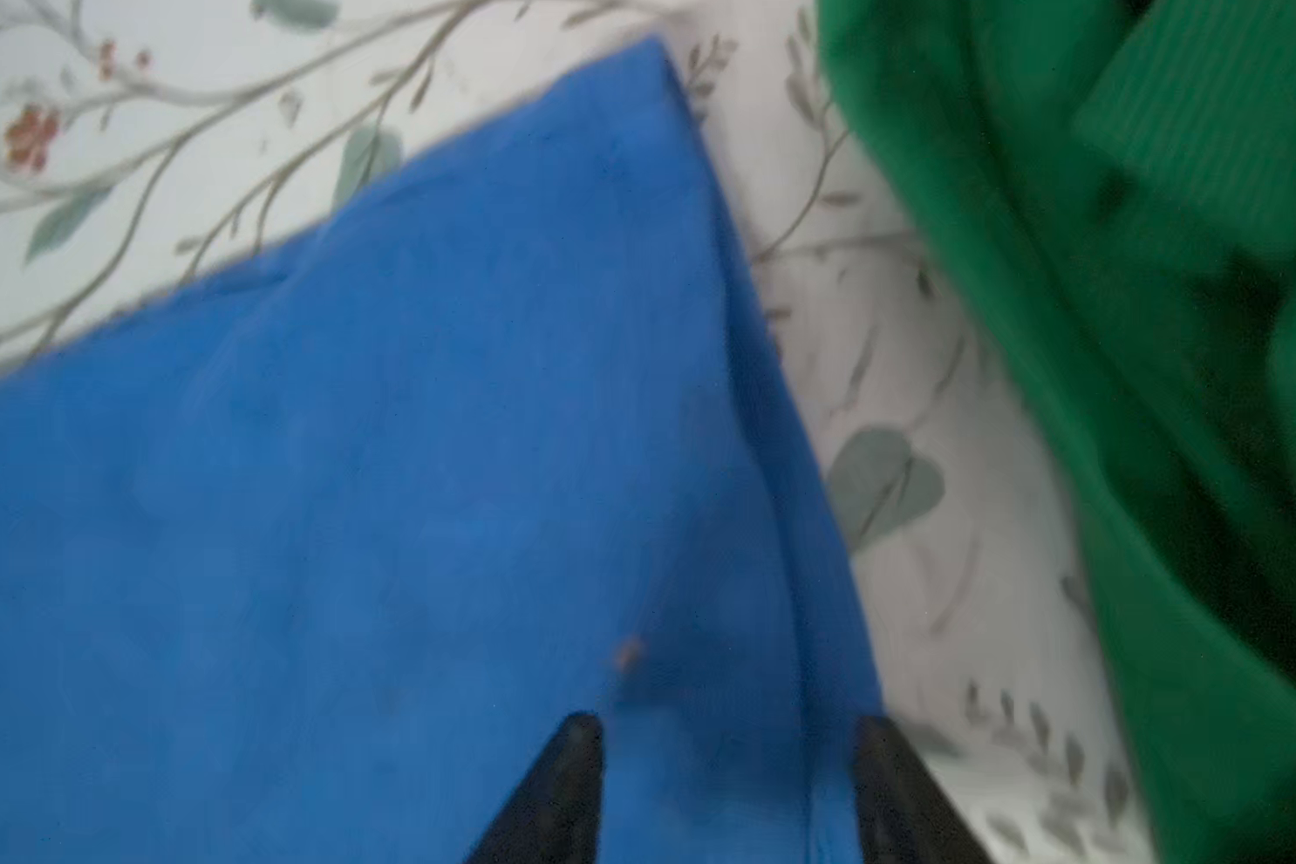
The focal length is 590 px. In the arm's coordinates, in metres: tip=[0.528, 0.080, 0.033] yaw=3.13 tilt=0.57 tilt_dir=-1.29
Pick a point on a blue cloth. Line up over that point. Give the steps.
Blue cloth: at (289, 544)
Going straight down, the gripper lands at: (733, 724)
Offset right in the picture ≈ -0.090 m
Offset up in the picture ≈ 0.028 m
Picture right, in the arm's axes = (cos(yaw), sin(yaw)) = (cos(3.13), sin(3.13)) = (-1.000, 0.012)
Picture up, in the arm's axes = (-sin(yaw), cos(yaw)) = (-0.012, -1.000)
Move = offset right · picture right + offset up · picture up = -0.090 · (-1.000, 0.012) + 0.028 · (-0.012, -1.000) = (0.090, -0.029) m
Target = tip + move = (0.528, 0.080) + (0.090, -0.029) = (0.618, 0.051) m
Length of the move = √(0.090² + (-0.029)²) = 0.095 m
Already lined up (within 0.02 m)? 0.095 ≥ 0.02, so no
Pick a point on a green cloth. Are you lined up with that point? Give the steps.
Green cloth: at (1214, 130)
Going straight down, the gripper lands at: (733, 724)
Offset right in the picture ≈ 0.061 m
Offset up in the picture ≈ 0.079 m
Picture right, in the arm's axes = (cos(yaw), sin(yaw)) = (cos(3.13), sin(3.13)) = (-1.000, 0.012)
Picture up, in the arm's axes = (-sin(yaw), cos(yaw)) = (-0.012, -1.000)
Move = offset right · picture right + offset up · picture up = 0.061 · (-1.000, 0.012) + 0.079 · (-0.012, -1.000) = (-0.062, -0.078) m
Target = tip + move = (0.528, 0.080) + (-0.062, -0.078) = (0.466, 0.002) m
Length of the move = √((-0.062)² + (-0.078)²) = 0.100 m
Lined up (within 0.02 m)? 0.100 ≥ 0.02, so no
